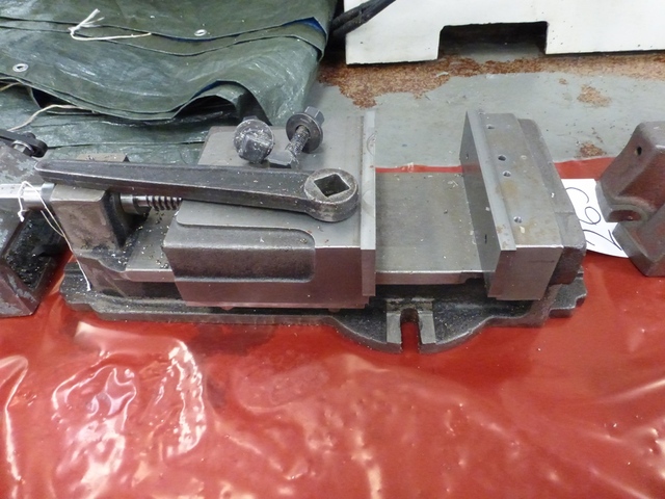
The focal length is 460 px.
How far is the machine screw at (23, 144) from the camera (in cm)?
48.9
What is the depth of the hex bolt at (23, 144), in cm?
48.9
